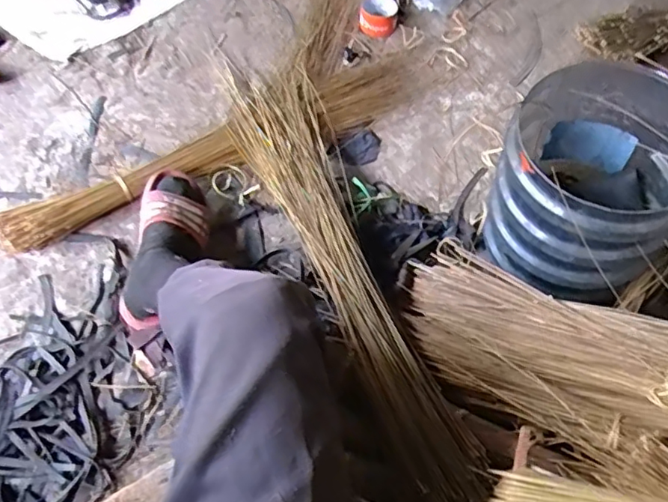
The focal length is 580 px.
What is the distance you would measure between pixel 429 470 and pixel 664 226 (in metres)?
0.403

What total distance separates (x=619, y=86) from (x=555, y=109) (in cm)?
8.8

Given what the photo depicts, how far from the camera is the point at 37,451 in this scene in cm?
80.3

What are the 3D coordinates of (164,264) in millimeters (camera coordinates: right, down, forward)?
(-241, 19, 845)

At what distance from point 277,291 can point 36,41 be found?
3.266ft

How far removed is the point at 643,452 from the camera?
584mm

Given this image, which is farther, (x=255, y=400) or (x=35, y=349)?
(x=35, y=349)

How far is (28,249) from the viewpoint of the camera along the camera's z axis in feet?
3.118

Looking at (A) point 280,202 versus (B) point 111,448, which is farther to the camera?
(A) point 280,202

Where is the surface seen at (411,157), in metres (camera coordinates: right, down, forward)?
(0.148, -0.176, 1.087)

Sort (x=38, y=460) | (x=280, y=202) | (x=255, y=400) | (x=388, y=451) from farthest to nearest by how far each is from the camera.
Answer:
(x=280, y=202)
(x=38, y=460)
(x=388, y=451)
(x=255, y=400)

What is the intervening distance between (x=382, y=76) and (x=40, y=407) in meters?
0.845

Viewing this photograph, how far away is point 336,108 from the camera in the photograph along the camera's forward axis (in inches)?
43.98

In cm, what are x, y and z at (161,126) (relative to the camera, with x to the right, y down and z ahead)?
(-32.1, -23.3, 111.3)

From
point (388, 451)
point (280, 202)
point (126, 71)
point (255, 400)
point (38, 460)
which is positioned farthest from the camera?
point (126, 71)

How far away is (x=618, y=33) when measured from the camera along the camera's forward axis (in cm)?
90.8

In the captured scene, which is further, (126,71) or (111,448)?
(126,71)

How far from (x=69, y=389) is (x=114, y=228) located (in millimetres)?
275

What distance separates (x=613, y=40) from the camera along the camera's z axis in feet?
2.976

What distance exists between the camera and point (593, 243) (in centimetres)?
69.5

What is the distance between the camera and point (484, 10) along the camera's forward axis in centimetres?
127.9

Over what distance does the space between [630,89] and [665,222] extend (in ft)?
0.738

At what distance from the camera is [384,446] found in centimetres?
66.8
